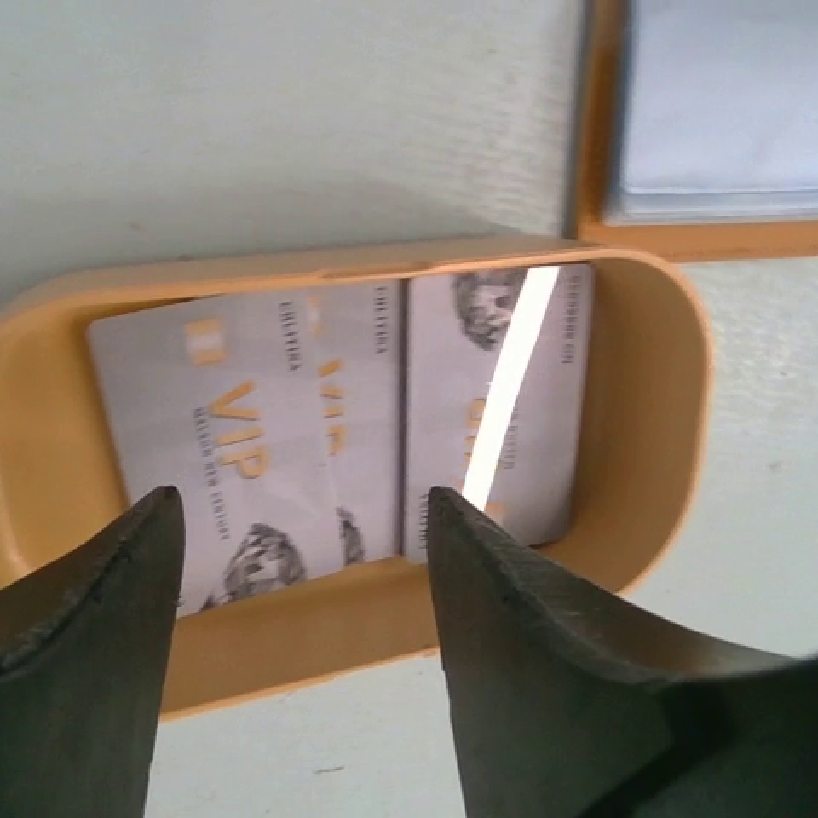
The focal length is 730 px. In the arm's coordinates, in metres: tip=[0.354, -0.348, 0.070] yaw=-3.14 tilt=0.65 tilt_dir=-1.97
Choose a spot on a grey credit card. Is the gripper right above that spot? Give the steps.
Grey credit card: at (203, 362)
Where the gripper would land: (255, 432)
Offset right in the image ≈ -0.013 m
Offset up in the image ≈ 0.020 m
Image right, in the arm's axes = (cos(yaw), sin(yaw)) = (cos(-3.14), sin(-3.14)) = (-1.000, -0.002)
Image up, in the arm's axes = (-sin(yaw), cos(yaw)) = (0.002, -1.000)
Move = offset right * image right + offset up * image up = -0.013 * (-1.000, -0.002) + 0.020 * (0.002, -1.000) = (0.013, -0.020) m
Goal = tip + move = (0.354, -0.348) + (0.013, -0.020) = (0.367, -0.368) m
Length of the move = sqrt(0.013^2 + (-0.020)^2) = 0.024 m
Lined up (within 0.02 m)? 0.024 >= 0.02, so no
